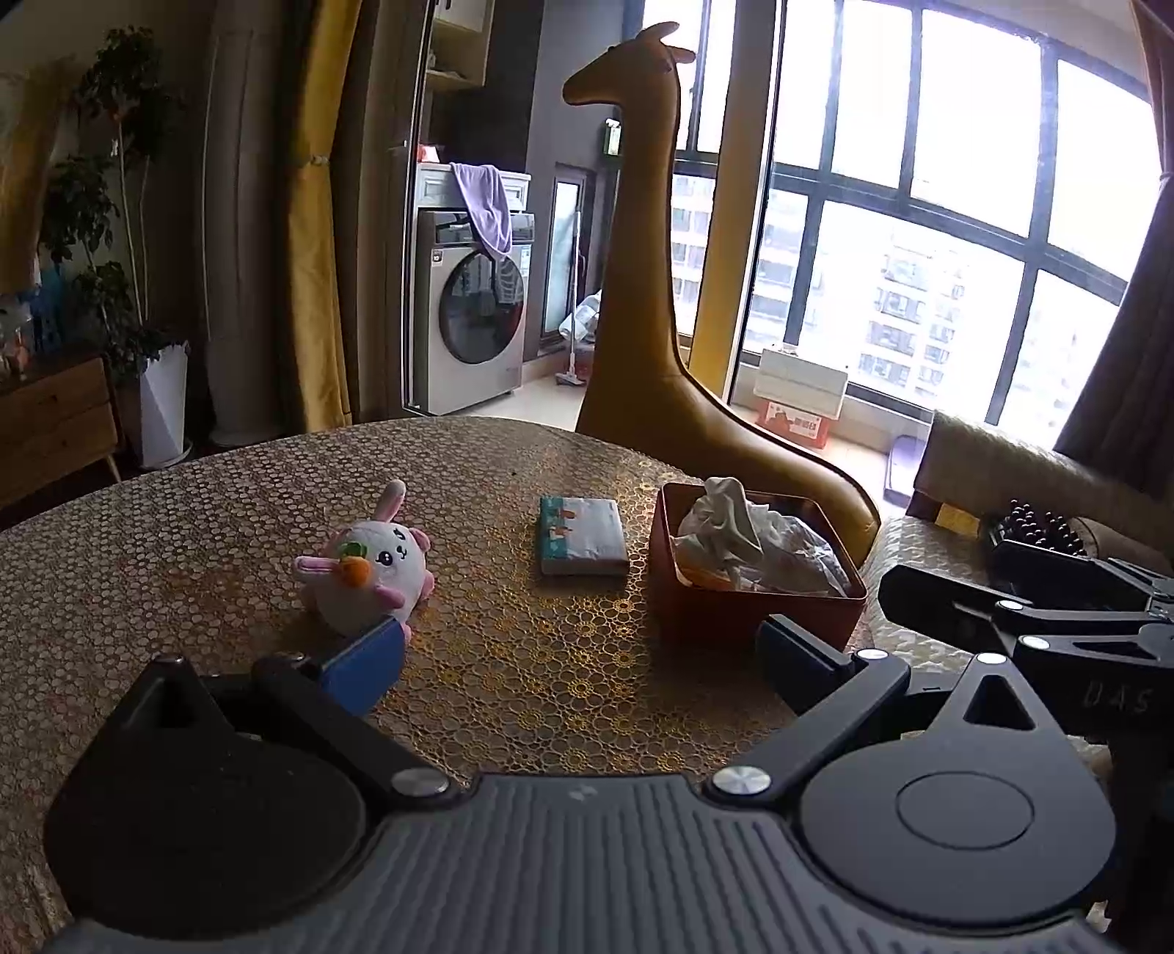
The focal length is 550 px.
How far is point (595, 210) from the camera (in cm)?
266.6
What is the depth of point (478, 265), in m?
1.963
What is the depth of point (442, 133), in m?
2.162
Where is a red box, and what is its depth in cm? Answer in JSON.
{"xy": [696, 610], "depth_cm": 42.6}
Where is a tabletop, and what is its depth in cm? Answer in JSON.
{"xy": [183, 529], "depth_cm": 49.6}
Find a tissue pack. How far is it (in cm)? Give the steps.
Position in the image: (582, 536)
Edges: (538, 536), (624, 536)
Size in the image = 624 − 538 = 86 px
True size ≈ 8.6 cm
Depth = focal length × true size ÷ size in the image = 550 × 8.6 ÷ 86 = 55.0 cm
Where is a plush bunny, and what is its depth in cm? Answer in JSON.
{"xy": [370, 568], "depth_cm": 37.5}
